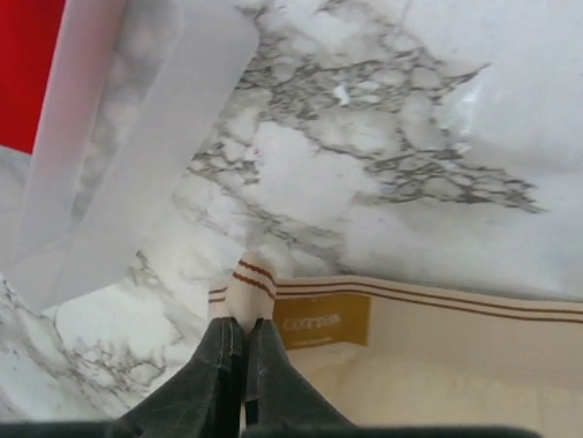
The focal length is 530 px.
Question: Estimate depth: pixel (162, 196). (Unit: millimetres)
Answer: Roughly 275mm.

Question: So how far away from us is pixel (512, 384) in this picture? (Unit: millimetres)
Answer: 216mm, roughly.

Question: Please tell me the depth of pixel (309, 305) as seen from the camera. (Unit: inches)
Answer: Somewhere near 8.4in.

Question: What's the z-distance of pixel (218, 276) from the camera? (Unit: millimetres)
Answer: 277mm.

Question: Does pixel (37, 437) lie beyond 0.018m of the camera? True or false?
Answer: True

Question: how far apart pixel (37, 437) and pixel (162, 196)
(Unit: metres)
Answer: It comes to 0.250m.

